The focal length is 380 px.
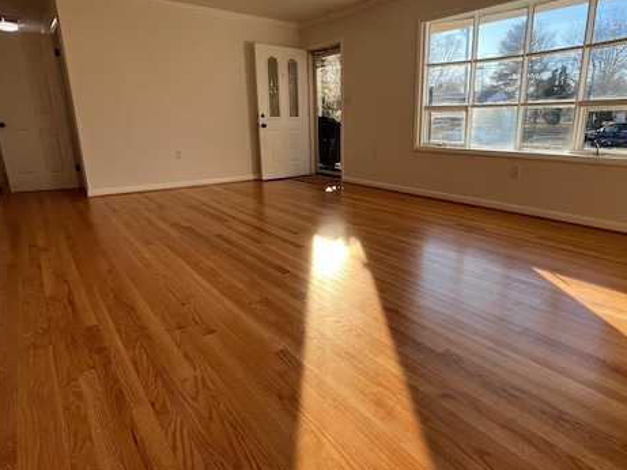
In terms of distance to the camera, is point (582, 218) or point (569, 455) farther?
point (582, 218)

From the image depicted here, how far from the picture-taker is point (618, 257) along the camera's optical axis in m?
2.51

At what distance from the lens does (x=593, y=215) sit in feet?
10.4

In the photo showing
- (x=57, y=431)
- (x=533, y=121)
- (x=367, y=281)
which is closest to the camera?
(x=57, y=431)

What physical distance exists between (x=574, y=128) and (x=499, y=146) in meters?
0.78

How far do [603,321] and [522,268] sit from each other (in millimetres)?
694

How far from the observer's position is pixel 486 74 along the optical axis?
154 inches

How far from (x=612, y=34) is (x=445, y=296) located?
9.42 ft

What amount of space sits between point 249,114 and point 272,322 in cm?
485

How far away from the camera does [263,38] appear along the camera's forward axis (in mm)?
5921

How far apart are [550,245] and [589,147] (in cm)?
120

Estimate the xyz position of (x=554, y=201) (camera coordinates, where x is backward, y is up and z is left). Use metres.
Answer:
(-3.44, 0.33, -2.39)

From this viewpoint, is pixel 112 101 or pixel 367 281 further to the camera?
pixel 112 101

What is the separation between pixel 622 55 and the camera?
2835 mm

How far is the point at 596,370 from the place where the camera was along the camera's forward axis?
1418mm

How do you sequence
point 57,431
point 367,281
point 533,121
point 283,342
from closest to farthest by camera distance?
point 57,431 < point 283,342 < point 367,281 < point 533,121

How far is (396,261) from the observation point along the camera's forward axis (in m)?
2.62

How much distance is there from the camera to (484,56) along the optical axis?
388 centimetres

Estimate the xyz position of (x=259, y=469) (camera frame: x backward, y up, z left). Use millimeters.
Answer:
(-1134, -664, 145)

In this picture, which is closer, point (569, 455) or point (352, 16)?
point (569, 455)

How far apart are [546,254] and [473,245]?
1.70 ft

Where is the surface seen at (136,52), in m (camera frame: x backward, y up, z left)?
(-4.97, 2.36, 2.23)

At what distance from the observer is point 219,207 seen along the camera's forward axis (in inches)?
173
